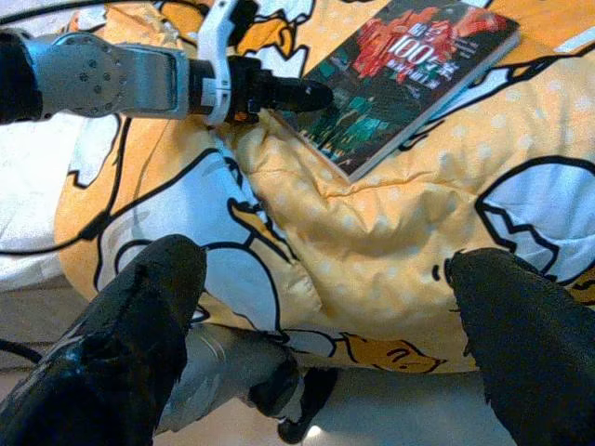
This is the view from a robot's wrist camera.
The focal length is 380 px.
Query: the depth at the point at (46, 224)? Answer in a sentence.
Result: From the lens, the point at (46, 224) is about 47.0 cm away.
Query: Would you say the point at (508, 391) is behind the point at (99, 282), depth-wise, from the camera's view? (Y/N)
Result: N
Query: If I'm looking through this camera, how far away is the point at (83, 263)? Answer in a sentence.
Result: From where the picture was taken, the point at (83, 263) is about 42.1 cm away.
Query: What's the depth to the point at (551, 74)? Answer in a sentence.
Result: Along the camera's viewing axis, the point at (551, 74) is 30.5 cm out.
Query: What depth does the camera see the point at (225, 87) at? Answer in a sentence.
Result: The camera is separated from the point at (225, 87) by 31.6 cm.
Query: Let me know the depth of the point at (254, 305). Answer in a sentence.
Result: The camera is separated from the point at (254, 305) by 35.9 cm.
